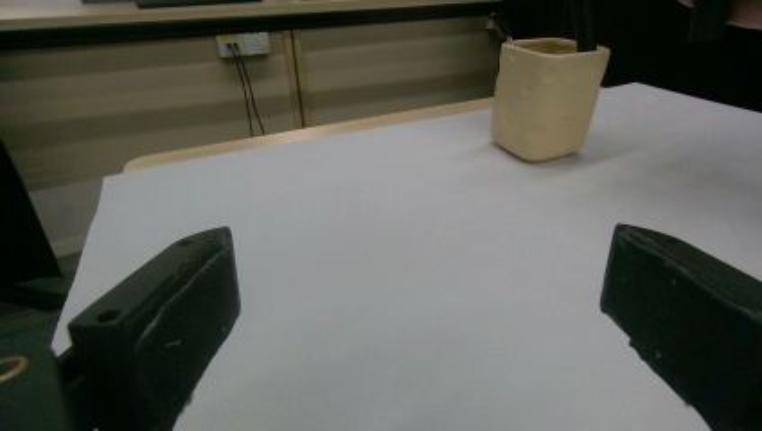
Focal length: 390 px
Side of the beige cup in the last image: right.
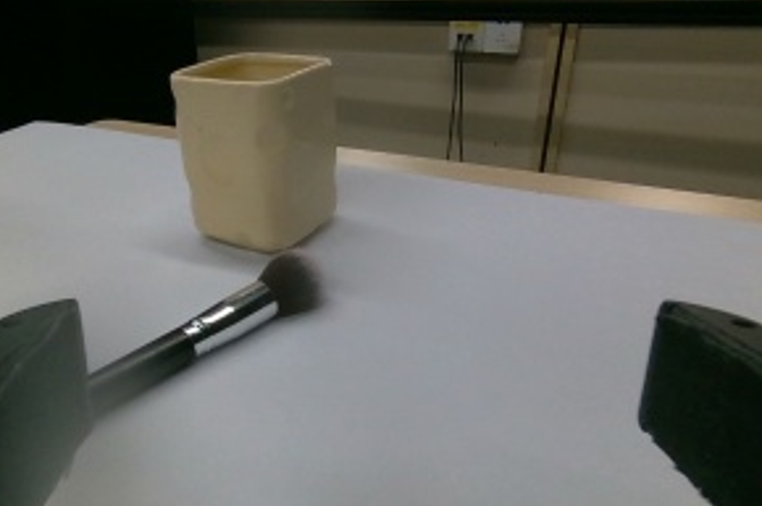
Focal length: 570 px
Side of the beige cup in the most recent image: left.
